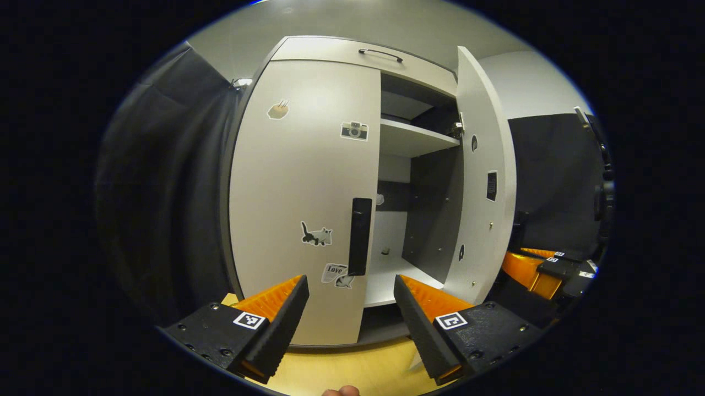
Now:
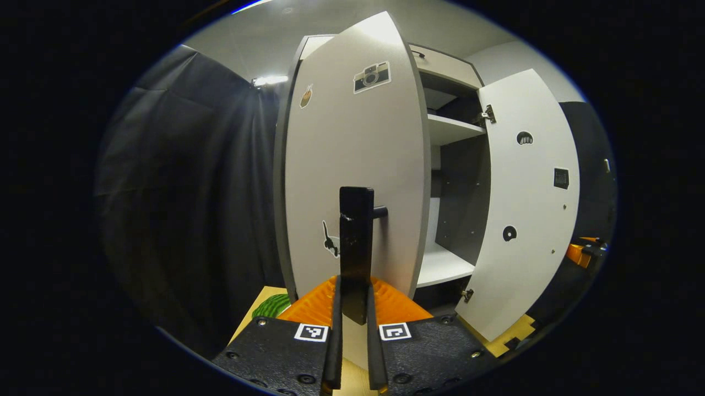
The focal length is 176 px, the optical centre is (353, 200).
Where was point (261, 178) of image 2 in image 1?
hidden
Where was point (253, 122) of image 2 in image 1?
[227, 123]
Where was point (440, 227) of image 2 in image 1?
[406, 242]
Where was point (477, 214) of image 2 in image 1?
[446, 231]
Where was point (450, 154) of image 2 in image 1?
[420, 167]
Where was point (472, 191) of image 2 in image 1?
[442, 206]
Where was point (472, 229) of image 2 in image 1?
[439, 245]
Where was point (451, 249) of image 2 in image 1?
[419, 266]
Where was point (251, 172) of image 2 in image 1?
[219, 175]
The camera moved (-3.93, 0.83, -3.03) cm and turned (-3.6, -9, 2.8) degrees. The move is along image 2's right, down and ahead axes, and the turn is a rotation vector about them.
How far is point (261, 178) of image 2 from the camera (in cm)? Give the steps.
Same point in image 1: hidden, so can't triangulate
Depth by eye ≈ 98.1 cm
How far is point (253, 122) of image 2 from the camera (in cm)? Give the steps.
Same point in image 1: (227, 123)
Lens distortion: too large to triangulate
Depth by eye ≈ 93.7 cm
